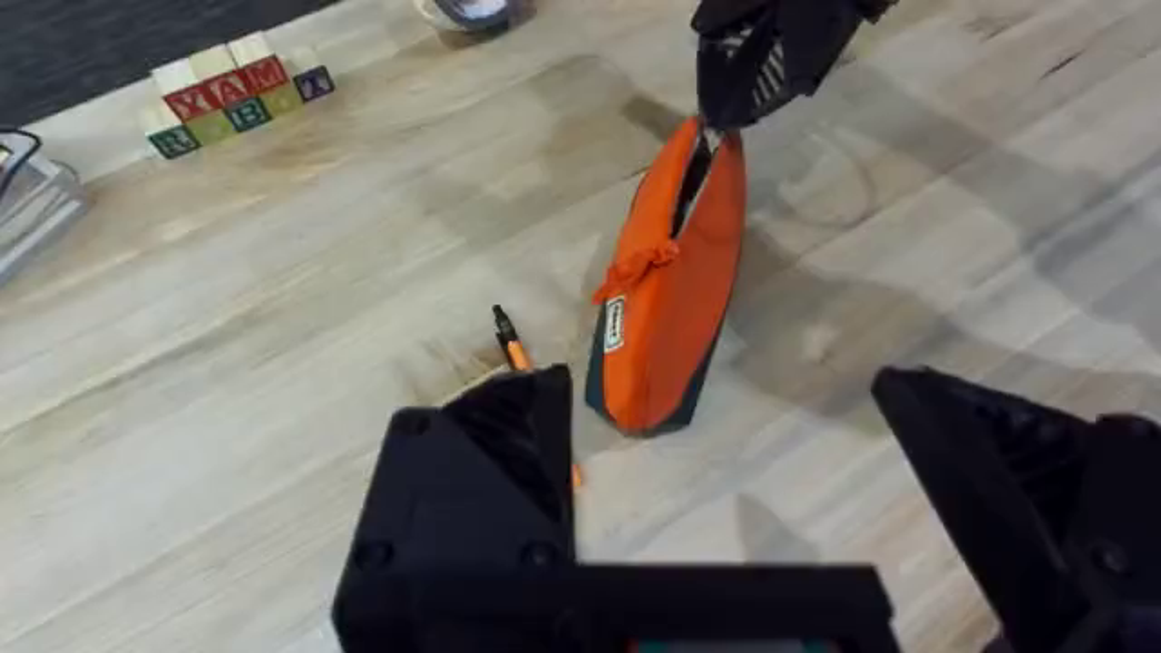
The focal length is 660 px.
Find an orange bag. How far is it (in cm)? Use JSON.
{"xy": [663, 296], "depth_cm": 40.1}
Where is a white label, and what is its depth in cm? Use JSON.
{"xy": [614, 307], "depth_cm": 44.1}
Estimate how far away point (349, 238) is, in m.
0.519
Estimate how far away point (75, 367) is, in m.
0.472
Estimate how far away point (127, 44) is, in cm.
143.3
